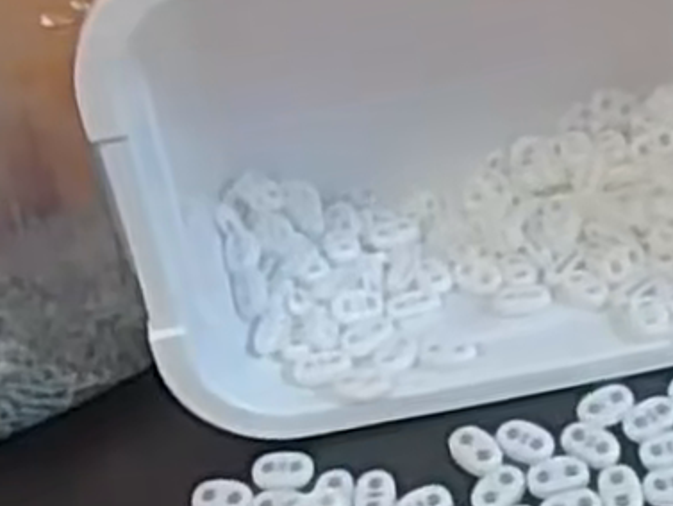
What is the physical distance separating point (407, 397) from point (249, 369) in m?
0.063

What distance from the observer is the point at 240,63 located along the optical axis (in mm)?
548

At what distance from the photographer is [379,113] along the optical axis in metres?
0.569

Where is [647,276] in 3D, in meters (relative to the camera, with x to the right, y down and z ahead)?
(0.124, 0.009, 0.499)

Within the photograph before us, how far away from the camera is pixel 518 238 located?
0.529 m

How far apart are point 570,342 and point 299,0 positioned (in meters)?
0.188

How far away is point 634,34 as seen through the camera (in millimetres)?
550

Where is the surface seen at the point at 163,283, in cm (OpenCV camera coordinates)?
(-6.0, 1.0, 45.6)

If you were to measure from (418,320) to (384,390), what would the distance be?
37mm

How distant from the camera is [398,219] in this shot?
0.566 meters

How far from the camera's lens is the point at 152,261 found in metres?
0.450

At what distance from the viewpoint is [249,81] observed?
55.1 centimetres

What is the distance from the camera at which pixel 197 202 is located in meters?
0.550

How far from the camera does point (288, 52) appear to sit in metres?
0.553

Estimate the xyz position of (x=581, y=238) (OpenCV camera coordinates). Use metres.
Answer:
(0.101, -0.006, 0.519)
